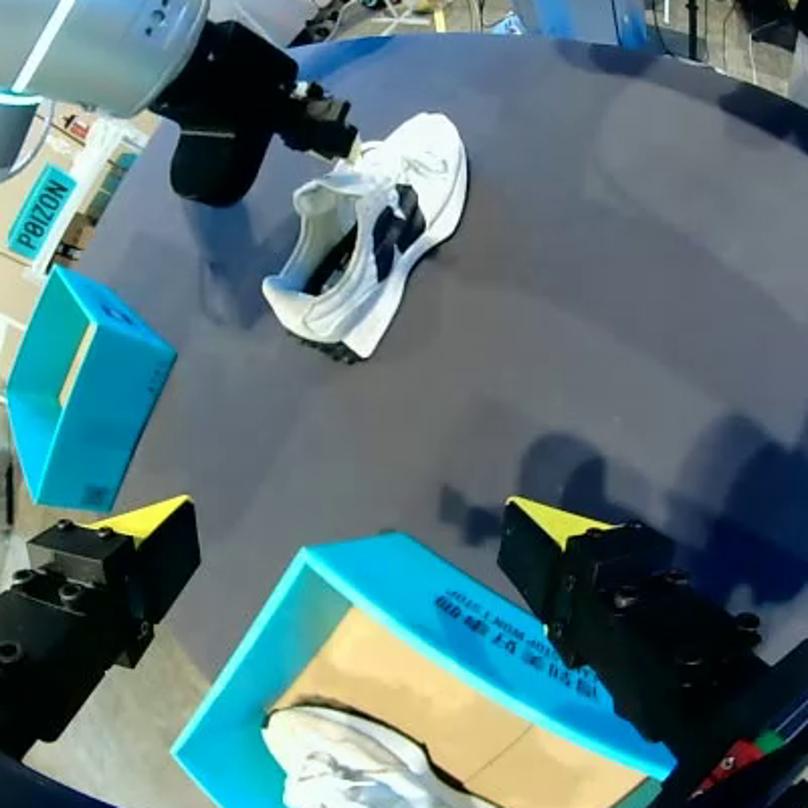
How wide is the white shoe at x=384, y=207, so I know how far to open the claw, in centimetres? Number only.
13.2

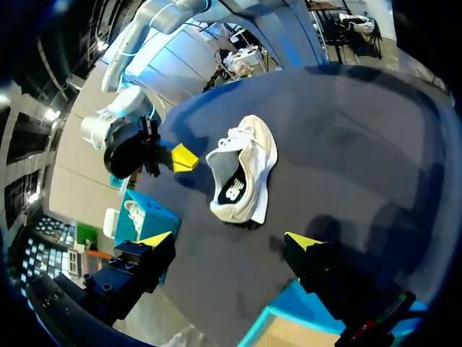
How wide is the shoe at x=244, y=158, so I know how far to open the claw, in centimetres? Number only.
13.4

